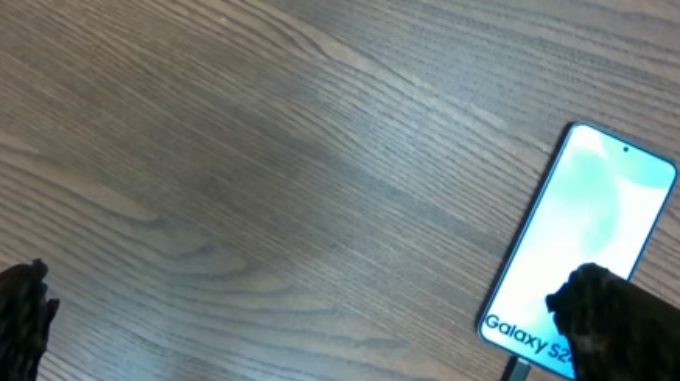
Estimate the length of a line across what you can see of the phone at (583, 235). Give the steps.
True size ≈ 15.8 cm
Endpoints: (526, 360), (627, 142)
Size in pixels = √((627 − 526)² + (360 − 142)²) = 240 px
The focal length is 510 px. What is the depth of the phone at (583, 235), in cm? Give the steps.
Depth = focal length × true size ÷ size in pixels = 510 × 15.8 ÷ 240 = 33.6 cm
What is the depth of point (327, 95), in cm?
34.1
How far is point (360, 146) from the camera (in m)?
0.340
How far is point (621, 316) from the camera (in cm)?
8.0
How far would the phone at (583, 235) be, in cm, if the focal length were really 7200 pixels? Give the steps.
Depth = focal length × true size ÷ size in pixels = 7200 × 15.8 ÷ 240 = 474.0 cm
